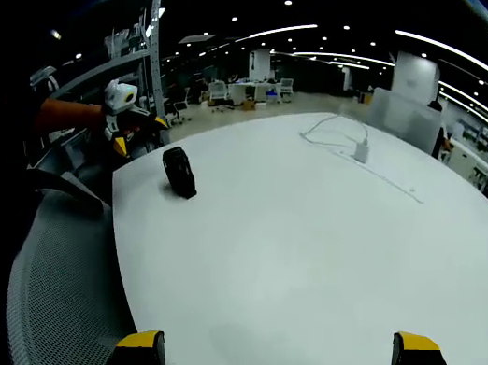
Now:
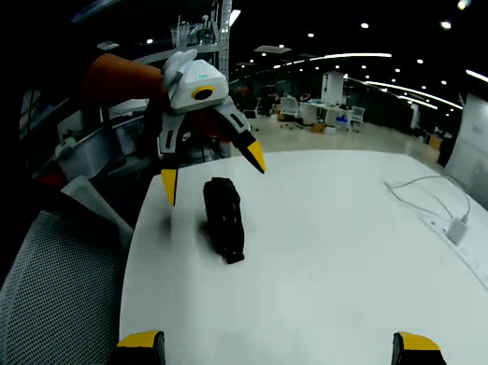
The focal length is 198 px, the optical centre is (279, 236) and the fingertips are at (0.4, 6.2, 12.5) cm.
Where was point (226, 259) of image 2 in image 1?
[186, 197]
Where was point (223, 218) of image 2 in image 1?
[180, 167]
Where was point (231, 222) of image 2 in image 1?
[184, 171]
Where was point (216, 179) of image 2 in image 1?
[169, 150]
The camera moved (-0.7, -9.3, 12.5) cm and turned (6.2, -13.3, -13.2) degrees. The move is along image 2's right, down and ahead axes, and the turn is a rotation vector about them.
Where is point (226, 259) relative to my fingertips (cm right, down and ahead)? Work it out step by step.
Match in image 1: (186, 197)
Lens distortion: too large to triangulate
Estimated depth ≈ 25.1 cm
Right of the camera = (x - centre x) * depth / focal length = (226 - 279) * 25.1 / 198 = -6.7 cm
Down from the camera = (y - centre y) * depth / focal length = (259 - 236) * 25.1 / 198 = 2.9 cm
From the fingertips = (right, down, depth) - fingertips = (-6.7, 2.9, 25.1) - (0.4, 6.2, 12.5) = (-7.1, -3.3, 12.6) cm
Would the fingertips close on that exact spot? no
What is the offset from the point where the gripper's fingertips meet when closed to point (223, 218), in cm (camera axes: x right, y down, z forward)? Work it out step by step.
Match in image 1: (180, 167)
Lens distortion: too large to triangulate
Estimated depth ≈ 23.8 cm
Right of the camera = (x - centre x) * depth / focal length = (223 - 279) * 23.8 / 198 = -6.7 cm
Down from the camera = (y - centre y) * depth / focal length = (218 - 236) * 23.8 / 198 = -2.2 cm
From the fingertips = (right, down, depth) - fingertips = (-6.7, -2.2, 23.8) - (0.4, 6.2, 12.5) = (-7.1, -8.4, 11.3) cm
Would the fingertips close on that exact spot? no
